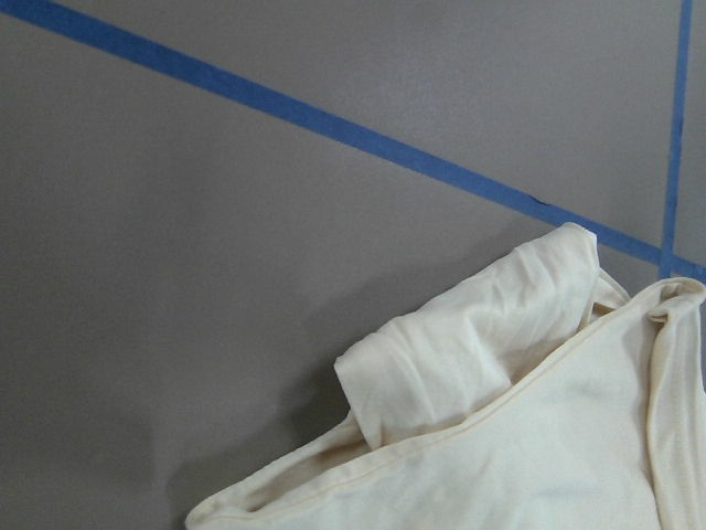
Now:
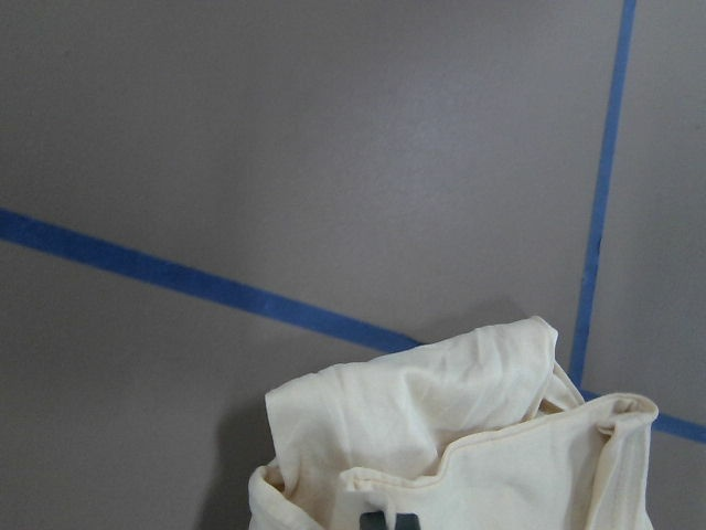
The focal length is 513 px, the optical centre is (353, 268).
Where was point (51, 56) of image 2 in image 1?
out of view
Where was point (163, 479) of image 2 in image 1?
[348, 312]
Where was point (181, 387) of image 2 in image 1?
[355, 231]
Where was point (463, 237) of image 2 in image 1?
[573, 111]
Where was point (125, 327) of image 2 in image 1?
[306, 174]
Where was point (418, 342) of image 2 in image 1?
[542, 204]
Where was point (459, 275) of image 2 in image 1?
[571, 145]
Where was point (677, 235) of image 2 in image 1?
out of view
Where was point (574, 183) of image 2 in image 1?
[659, 68]
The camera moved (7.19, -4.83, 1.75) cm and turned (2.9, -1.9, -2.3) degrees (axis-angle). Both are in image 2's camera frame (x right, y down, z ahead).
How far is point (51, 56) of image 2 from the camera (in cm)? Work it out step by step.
Match in image 1: out of view, so can't triangulate
Depth: about 18.5 cm
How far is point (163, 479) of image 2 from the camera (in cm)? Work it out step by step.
Match in image 1: (348, 312)
Lens distortion: small
With the camera's turn undone = (348, 312) rotated by (-2.9, 1.9, 2.3) degrees = (363, 338)
Parallax in x = 363 - 163 = 200 px
Pixels from centre = 363 - 353 = 10 px
Depth = (focal length * move right - pixels from centre * move ahead) / parallax = (513 * 7.19 - 10 * 1.75) / 200 = (3688.47 - 17.5) / 200 = 3670.97 / 200 = 18.4 cm
